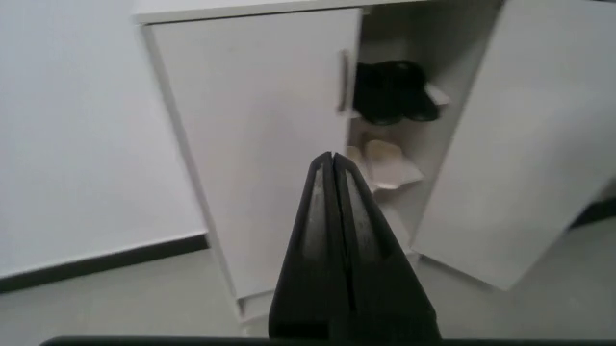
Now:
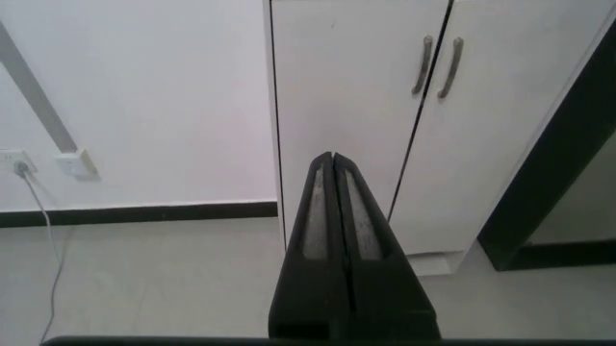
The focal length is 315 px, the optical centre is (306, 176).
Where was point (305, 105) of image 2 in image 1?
[214, 140]
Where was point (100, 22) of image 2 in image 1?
out of view
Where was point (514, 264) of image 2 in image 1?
hidden
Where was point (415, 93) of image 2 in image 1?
[340, 111]
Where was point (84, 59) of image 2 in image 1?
out of view
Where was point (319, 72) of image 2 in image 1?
[221, 102]
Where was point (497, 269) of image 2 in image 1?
hidden
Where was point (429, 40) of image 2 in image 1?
[347, 53]
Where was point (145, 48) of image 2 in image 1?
[17, 86]
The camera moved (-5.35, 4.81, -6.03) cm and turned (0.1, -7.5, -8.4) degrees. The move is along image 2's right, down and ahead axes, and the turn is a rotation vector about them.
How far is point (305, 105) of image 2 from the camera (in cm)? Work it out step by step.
In image 1: (214, 140)
Lens distortion: small
With the camera's turn undone = (214, 140) rotated by (-0.1, 7.5, 8.4) degrees = (263, 132)
Disparity in x = 263 - 305 = -42 px
Pixels from centre = 263 - 306 = -43 px
Depth = (focal length × move right - pixels from centre × move ahead) / disparity = (315 × (-5.35) - (-43) × (-6.03)) / (-42) = (-1685.25 - 259.29) / (-42) = -1944.54 / (-42) = 46.3 cm
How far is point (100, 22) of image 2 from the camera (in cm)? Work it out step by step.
In image 1: out of view, so can't triangulate
Estimated depth ≈ 60.1 cm
